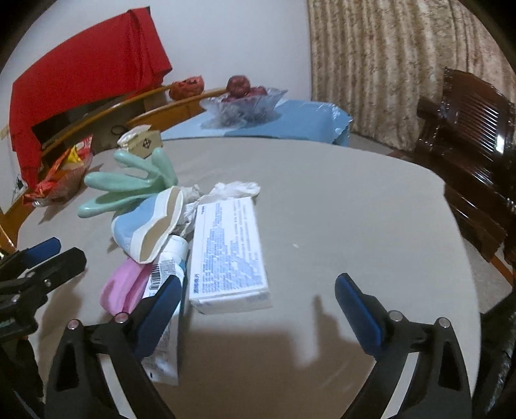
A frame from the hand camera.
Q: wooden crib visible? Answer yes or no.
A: No
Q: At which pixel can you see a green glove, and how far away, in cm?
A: (126, 184), 16.7 centimetres
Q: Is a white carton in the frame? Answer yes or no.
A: Yes
